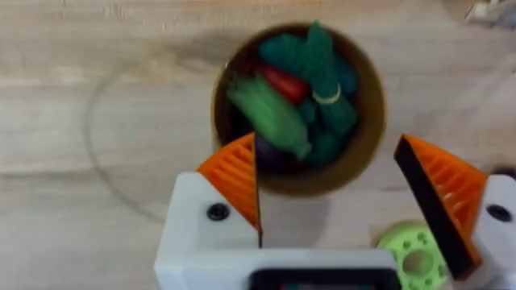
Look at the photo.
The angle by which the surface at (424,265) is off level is 41°.
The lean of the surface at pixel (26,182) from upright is 90°.
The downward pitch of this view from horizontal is 86°.
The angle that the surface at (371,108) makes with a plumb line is 14°.
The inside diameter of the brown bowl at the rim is 132mm.
